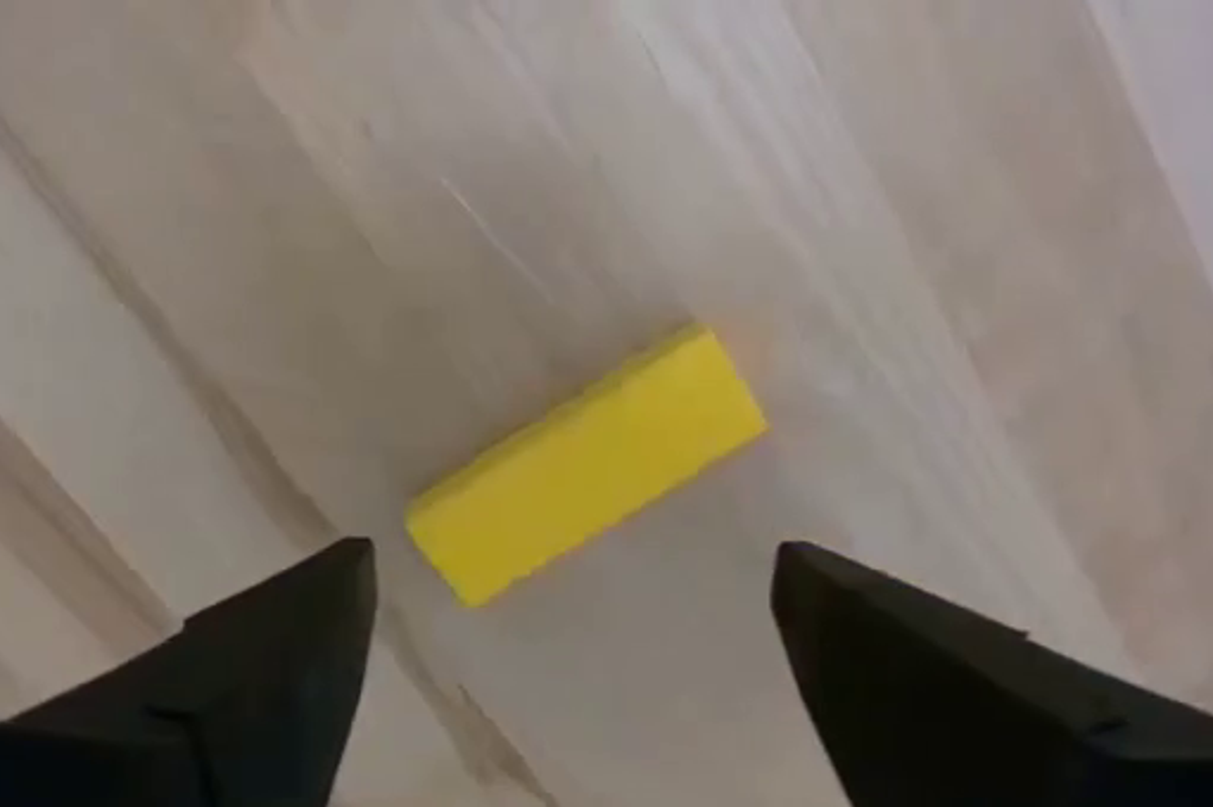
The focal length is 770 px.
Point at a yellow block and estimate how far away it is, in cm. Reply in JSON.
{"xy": [663, 416], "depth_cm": 14.8}
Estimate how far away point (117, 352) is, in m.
0.168
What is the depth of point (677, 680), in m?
0.190
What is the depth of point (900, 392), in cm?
16.8
